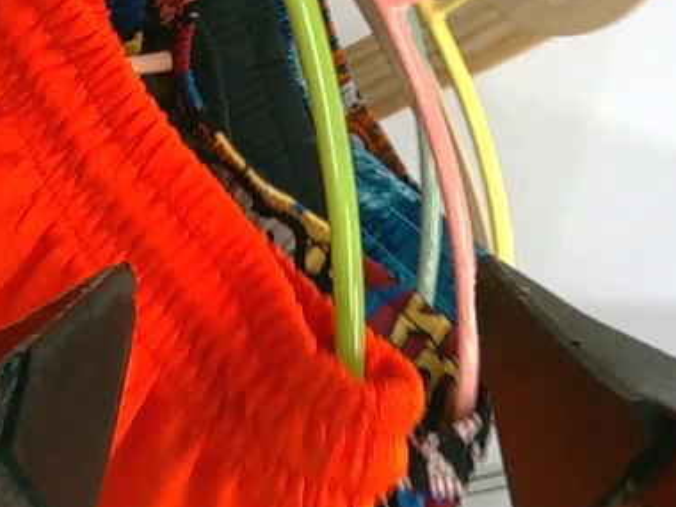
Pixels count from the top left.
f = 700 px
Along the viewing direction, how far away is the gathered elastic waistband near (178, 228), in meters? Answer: 0.183 m
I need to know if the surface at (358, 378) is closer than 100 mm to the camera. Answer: no
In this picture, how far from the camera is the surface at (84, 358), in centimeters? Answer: 11.6 cm
